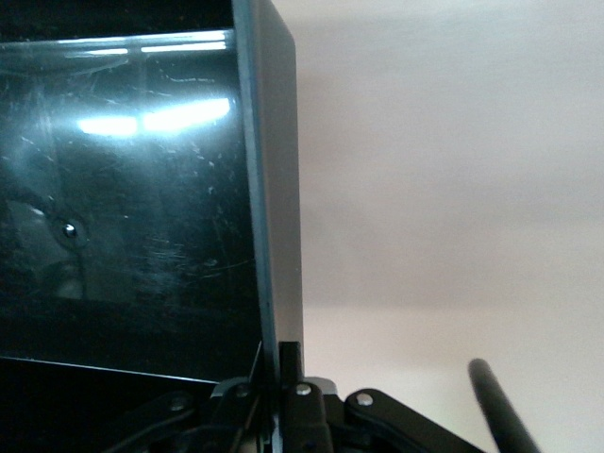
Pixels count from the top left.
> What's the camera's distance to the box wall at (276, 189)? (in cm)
Approximately 12.7 cm
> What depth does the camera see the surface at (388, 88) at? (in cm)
Approximately 29.9 cm
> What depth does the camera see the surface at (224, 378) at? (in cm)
Approximately 24.7 cm
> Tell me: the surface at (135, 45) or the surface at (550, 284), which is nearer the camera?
The surface at (135, 45)
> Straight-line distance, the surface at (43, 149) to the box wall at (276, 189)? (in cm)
Approximately 17.5 cm
